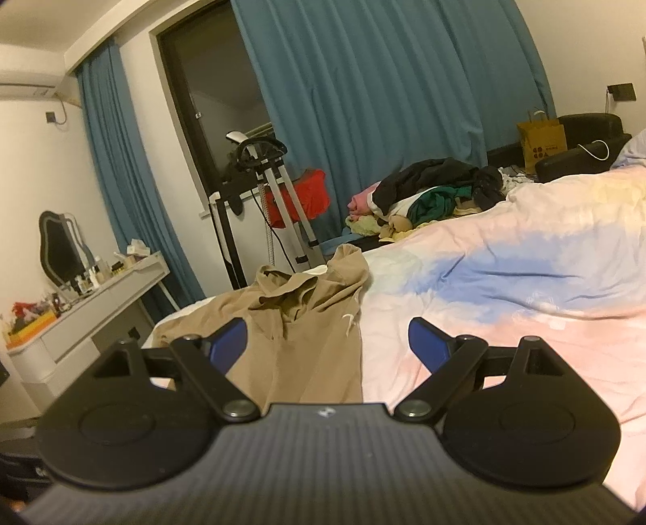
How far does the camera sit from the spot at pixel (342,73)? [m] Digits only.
1.47
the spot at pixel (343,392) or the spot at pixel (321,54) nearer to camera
spot at pixel (343,392)
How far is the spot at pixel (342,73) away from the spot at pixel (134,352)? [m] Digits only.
1.72
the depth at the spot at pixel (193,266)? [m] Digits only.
1.99
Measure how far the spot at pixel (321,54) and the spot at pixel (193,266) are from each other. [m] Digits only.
1.62
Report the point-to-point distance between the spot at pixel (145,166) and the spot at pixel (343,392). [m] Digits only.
2.03
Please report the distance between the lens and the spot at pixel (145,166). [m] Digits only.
1.73
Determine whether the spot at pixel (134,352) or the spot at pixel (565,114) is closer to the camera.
spot at pixel (134,352)
